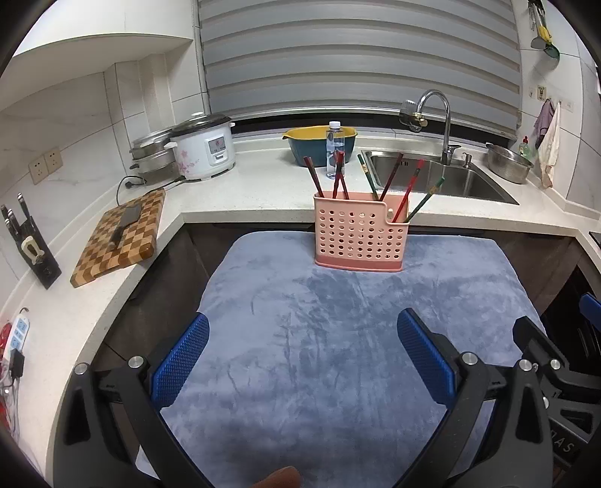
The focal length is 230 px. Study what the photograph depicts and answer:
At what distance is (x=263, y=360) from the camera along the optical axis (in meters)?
0.320

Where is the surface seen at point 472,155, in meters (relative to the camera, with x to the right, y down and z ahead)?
(0.881, -0.455, 0.879)

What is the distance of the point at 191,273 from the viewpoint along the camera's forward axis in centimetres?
70.6

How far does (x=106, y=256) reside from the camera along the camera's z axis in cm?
43.6

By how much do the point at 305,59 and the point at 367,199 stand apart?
81.8 centimetres

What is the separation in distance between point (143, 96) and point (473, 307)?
4.922ft

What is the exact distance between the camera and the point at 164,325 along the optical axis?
0.549 meters

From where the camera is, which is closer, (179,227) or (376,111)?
(179,227)

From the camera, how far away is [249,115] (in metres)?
0.993

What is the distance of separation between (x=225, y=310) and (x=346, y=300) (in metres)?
0.225

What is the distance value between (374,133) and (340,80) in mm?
298

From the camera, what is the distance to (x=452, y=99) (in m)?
0.776

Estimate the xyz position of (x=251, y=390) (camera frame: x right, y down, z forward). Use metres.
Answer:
(-0.071, 0.211, 0.279)

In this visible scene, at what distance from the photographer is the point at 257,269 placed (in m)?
0.489

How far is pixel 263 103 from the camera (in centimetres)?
95.2

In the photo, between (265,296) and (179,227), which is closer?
(265,296)

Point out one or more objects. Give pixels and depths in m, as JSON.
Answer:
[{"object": "cleaver", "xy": [125, 222], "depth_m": 0.556}]

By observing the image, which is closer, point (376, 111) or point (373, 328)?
point (373, 328)
